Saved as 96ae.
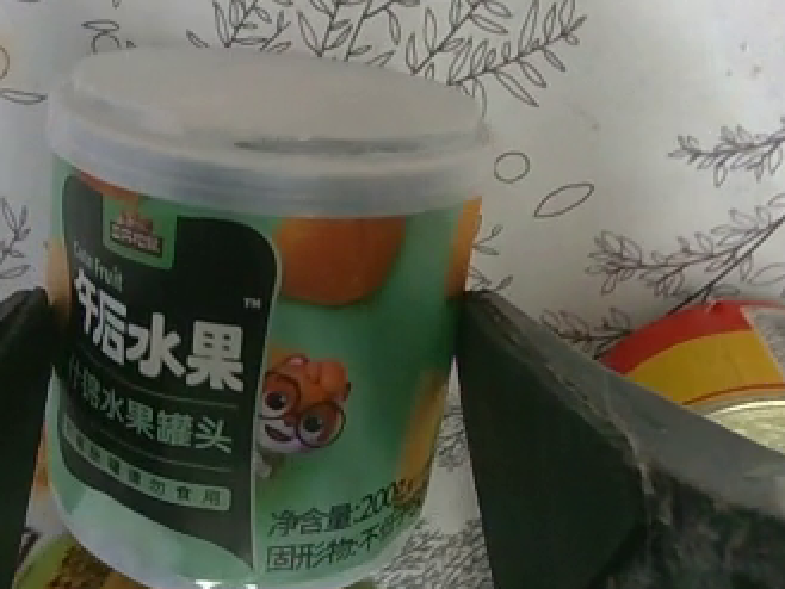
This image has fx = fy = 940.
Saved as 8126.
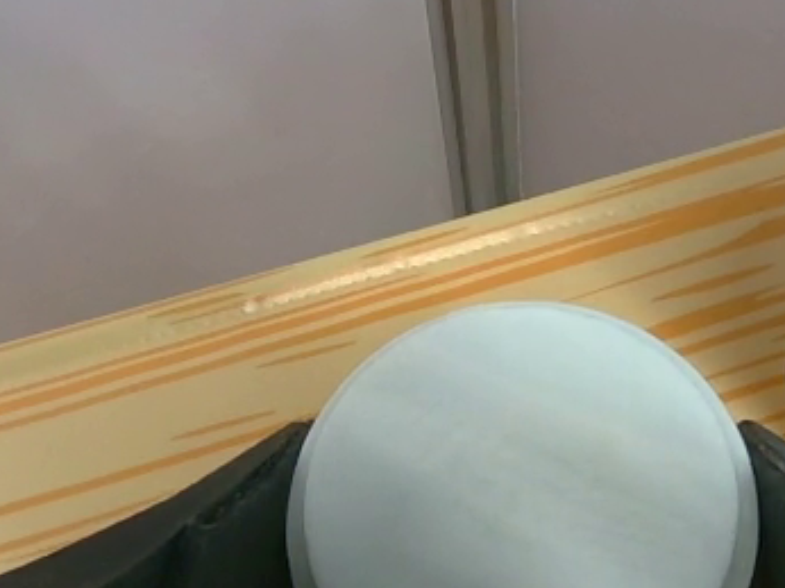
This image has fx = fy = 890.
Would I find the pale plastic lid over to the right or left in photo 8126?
right
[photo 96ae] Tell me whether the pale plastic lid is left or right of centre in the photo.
left
